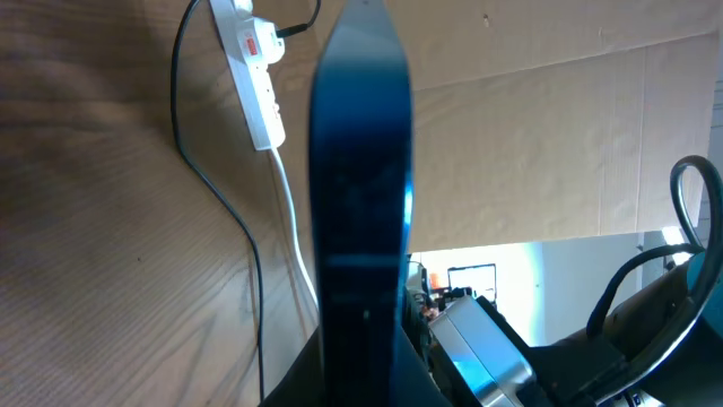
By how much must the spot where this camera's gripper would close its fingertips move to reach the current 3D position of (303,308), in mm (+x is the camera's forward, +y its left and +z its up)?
(456, 91, -123)

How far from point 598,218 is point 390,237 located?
979 millimetres

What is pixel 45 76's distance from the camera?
0.22 meters

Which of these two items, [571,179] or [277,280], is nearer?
[277,280]

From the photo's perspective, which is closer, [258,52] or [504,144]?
[258,52]

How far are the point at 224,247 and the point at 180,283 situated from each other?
0.07 meters

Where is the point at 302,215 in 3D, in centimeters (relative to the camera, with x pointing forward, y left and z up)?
(59.6, 10.1, -1.9)

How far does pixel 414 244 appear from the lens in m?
0.98

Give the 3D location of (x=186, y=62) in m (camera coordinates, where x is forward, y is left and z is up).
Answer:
(0.359, 0.175, 0.139)

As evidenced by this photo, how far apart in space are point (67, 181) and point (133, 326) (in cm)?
10.8

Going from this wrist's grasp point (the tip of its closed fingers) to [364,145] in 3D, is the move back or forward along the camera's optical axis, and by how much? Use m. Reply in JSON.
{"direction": "back", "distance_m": 0.050}

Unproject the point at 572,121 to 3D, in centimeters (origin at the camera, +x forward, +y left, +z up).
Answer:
(79.2, -45.1, 17.8)

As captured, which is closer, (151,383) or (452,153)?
(151,383)

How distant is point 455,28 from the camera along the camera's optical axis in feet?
2.52

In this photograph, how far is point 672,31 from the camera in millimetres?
702

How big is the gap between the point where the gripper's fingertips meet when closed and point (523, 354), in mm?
77

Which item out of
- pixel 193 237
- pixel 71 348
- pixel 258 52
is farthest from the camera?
pixel 258 52

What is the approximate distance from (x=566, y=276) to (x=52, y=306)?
3.69 metres

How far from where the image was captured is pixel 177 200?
32.1 cm

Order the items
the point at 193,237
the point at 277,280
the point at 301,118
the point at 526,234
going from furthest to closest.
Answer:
the point at 526,234 → the point at 301,118 → the point at 277,280 → the point at 193,237

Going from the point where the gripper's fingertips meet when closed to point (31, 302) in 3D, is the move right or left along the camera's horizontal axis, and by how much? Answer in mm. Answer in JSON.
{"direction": "left", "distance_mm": 180}

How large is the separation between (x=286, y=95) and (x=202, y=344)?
0.41m

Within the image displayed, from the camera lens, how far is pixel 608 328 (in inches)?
7.45

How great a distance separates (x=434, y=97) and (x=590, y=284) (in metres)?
3.20

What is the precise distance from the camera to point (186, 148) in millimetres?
341

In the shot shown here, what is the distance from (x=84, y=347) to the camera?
0.22 metres

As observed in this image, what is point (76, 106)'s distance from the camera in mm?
239
